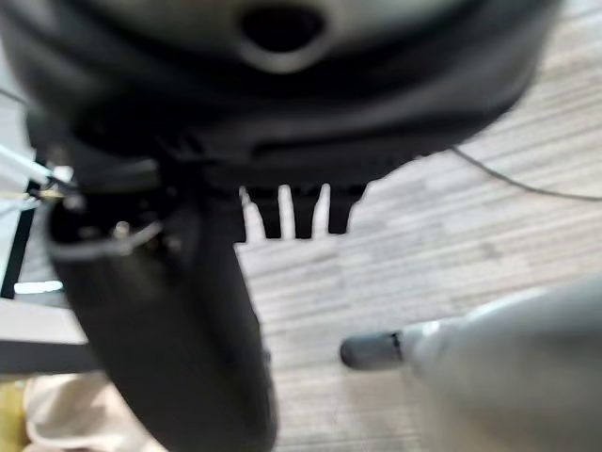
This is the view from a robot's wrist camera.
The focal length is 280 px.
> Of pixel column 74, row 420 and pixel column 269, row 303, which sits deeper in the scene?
The farther one is pixel column 269, row 303.
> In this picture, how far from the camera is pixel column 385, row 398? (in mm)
Around 499 mm.
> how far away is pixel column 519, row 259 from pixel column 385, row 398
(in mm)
I'd say 337 mm.
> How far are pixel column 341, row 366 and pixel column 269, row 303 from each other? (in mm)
They're about 204 mm apart.
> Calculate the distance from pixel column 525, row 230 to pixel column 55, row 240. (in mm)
Roughly 638 mm.
